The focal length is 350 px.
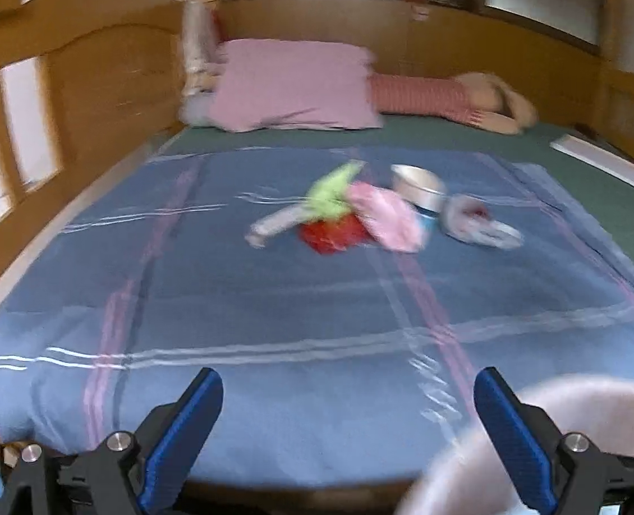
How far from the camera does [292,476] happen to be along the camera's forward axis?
22.6 centimetres

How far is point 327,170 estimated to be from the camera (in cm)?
66.9

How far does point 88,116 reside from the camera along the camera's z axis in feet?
1.86

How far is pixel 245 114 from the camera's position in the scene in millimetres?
915

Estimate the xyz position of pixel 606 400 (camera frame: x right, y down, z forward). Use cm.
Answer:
(21.9, 10.7, 17.6)

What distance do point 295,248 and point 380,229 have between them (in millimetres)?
113

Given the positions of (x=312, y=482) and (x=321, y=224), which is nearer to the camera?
(x=312, y=482)

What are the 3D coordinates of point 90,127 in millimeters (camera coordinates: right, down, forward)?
(-487, -282, 580)

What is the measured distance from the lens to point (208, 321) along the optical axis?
34.6cm

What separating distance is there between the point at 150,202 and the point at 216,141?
13.86 inches

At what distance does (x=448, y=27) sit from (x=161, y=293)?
1.57 metres

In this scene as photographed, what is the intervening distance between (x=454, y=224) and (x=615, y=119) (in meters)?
1.65

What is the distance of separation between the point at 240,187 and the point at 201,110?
1.787ft

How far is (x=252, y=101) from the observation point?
914mm

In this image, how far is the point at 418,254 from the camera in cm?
44.1

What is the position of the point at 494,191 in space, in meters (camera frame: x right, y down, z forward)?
(0.351, -0.138, 0.616)

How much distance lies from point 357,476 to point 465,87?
1.31 metres

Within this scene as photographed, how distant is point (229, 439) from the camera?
0.25 metres

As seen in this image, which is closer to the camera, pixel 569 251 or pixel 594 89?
pixel 569 251

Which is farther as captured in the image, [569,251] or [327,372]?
[569,251]

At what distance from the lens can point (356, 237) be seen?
1.502ft

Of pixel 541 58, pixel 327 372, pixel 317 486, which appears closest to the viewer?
pixel 317 486

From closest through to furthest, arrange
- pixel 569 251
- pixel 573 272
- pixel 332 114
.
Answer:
1. pixel 573 272
2. pixel 569 251
3. pixel 332 114
